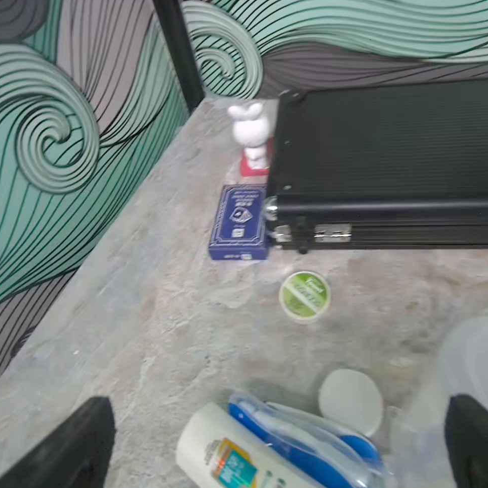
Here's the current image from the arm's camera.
the bottle distance along gripper axis (cm):
5.2
gap fingertips the box at (238, 236) (cm):
26.0
wrist image vertical delta from the gripper axis to the bottle (cm):
down: 13.4
end effector lateral offset to the bottle (cm):
left: 1.9
